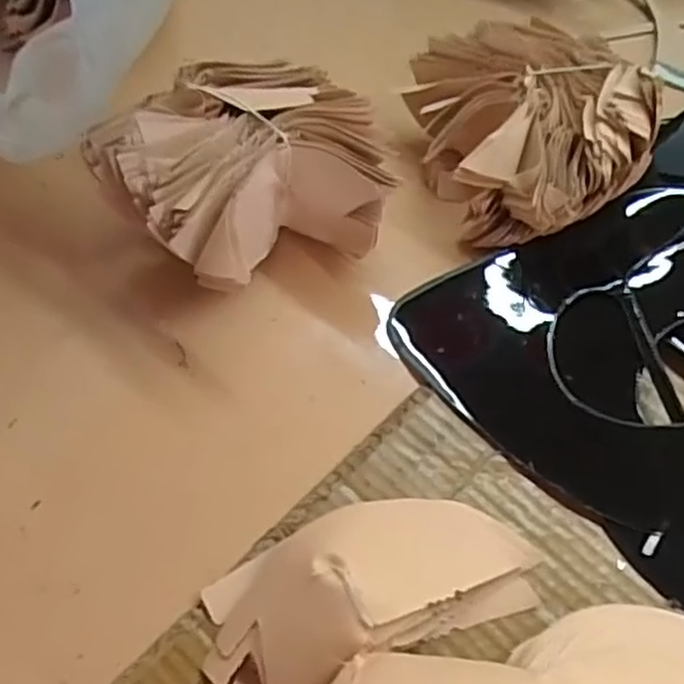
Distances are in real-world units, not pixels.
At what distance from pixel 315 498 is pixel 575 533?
0.452ft

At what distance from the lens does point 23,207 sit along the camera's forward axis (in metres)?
0.488

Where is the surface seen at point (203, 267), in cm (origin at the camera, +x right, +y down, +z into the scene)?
(-7.6, -4.0, 39.3)

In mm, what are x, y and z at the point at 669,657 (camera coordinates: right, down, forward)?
(144, 139, 317)

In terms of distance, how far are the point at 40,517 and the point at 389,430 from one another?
190 millimetres

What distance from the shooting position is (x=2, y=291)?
44.6 centimetres

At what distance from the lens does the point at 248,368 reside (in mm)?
421

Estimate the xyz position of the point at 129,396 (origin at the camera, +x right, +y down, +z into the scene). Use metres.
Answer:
(-0.119, 0.030, 0.405)

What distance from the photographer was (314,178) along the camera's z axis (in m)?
0.428

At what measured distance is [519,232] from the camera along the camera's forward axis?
45.2cm

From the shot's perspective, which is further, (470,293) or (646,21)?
(646,21)

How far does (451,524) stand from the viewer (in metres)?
0.367

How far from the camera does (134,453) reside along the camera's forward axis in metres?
0.391

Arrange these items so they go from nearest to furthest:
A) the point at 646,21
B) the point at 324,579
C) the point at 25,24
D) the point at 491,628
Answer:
the point at 324,579 < the point at 491,628 < the point at 25,24 < the point at 646,21

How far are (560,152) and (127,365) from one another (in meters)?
0.280

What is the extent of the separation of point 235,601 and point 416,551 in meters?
0.091

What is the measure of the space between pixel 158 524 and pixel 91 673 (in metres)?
0.075

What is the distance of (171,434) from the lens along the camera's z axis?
15.67 inches

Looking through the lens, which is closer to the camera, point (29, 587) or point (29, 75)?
point (29, 587)

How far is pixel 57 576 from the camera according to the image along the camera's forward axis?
35.9cm

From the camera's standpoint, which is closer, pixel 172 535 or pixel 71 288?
pixel 172 535

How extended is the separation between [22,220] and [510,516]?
36.6 centimetres

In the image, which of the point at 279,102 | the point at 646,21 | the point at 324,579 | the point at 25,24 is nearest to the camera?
the point at 324,579
